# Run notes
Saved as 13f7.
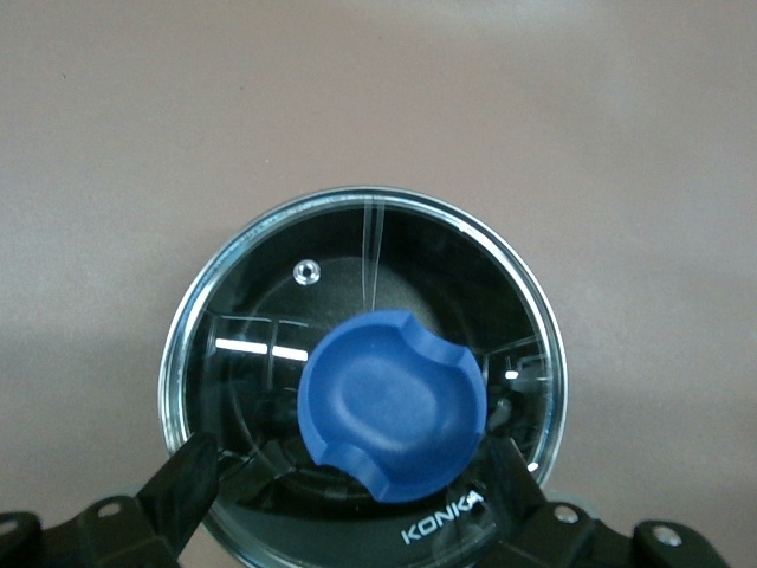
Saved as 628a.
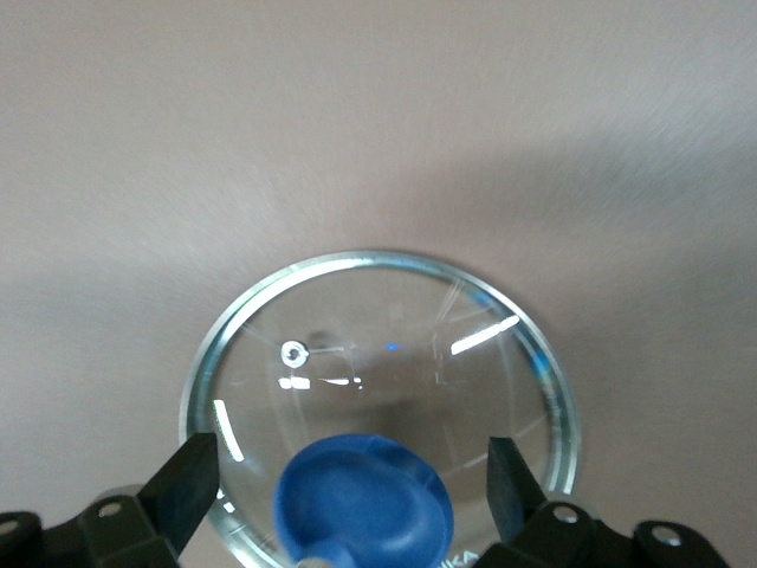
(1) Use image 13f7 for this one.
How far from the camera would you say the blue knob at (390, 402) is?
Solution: 15.2 centimeters
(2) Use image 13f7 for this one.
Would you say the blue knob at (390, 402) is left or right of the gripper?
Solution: right
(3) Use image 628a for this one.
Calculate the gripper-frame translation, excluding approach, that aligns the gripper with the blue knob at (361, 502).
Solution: right: 0.3 centimeters and down: 0.8 centimeters
